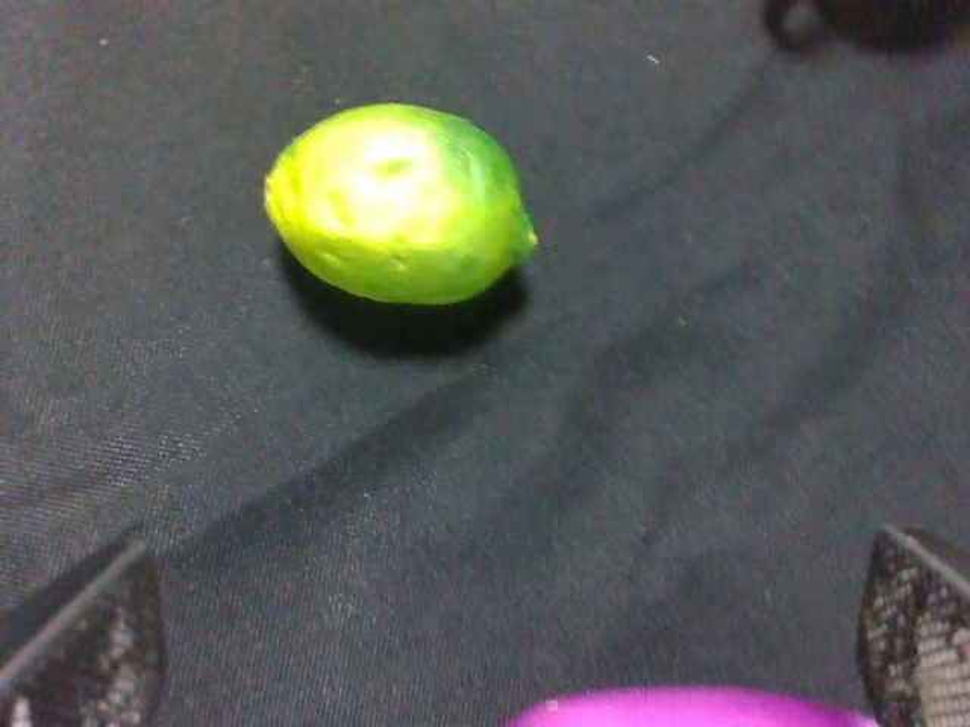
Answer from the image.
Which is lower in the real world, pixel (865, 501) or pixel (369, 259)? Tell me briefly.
It's pixel (865, 501).
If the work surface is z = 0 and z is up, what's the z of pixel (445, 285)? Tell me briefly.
Its height is 4.1 centimeters.
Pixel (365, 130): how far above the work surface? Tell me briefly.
It's 5.4 centimeters up.
